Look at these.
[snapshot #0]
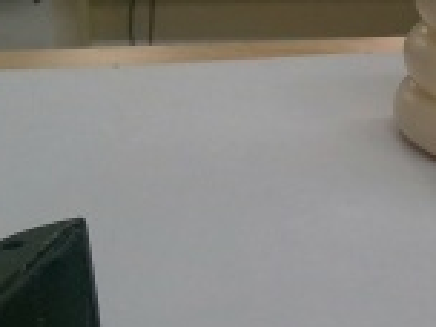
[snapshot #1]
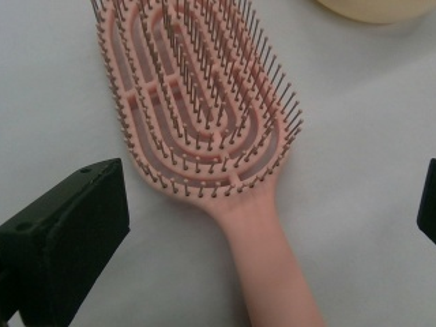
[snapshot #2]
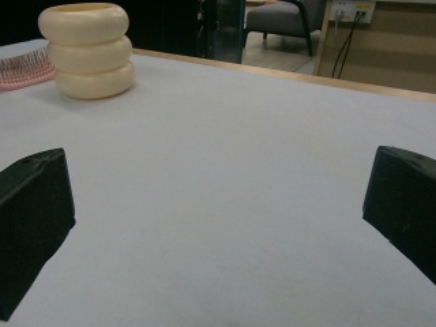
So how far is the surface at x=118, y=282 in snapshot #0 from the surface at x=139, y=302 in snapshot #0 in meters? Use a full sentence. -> The distance from the surface at x=118, y=282 in snapshot #0 to the surface at x=139, y=302 in snapshot #0 is 0.015 m.
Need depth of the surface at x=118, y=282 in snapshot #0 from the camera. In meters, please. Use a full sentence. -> The camera's distance to the surface at x=118, y=282 in snapshot #0 comes out to 0.238 m.
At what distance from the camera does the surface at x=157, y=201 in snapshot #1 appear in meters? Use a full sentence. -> The surface at x=157, y=201 in snapshot #1 appears at a camera distance of 0.130 m.
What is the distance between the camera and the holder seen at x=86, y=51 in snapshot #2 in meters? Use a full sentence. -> As far as I can tell, the holder seen at x=86, y=51 in snapshot #2 is 0.326 m from the camera.
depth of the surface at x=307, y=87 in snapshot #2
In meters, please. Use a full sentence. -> The camera's distance to the surface at x=307, y=87 in snapshot #2 comes out to 0.401 m.
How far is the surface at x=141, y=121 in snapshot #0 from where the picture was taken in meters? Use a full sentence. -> Relative to the camera, the surface at x=141, y=121 in snapshot #0 sits at a depth of 0.365 m.
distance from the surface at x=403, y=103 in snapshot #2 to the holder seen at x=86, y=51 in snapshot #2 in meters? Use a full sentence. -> A string stretched from the surface at x=403, y=103 in snapshot #2 to the holder seen at x=86, y=51 in snapshot #2 would measure 0.372 m.
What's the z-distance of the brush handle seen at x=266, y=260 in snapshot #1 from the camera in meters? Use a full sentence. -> The brush handle seen at x=266, y=260 in snapshot #1 has a depth from the camera of 0.103 m.
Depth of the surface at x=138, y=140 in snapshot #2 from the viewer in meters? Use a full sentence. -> Relative to the camera, the surface at x=138, y=140 in snapshot #2 sits at a depth of 0.279 m.
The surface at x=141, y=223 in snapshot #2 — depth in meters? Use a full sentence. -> The surface at x=141, y=223 in snapshot #2 sits 0.190 m from the camera.
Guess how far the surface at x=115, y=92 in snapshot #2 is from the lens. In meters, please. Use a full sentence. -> From where the picture was taken, the surface at x=115, y=92 in snapshot #2 is about 0.364 m away.
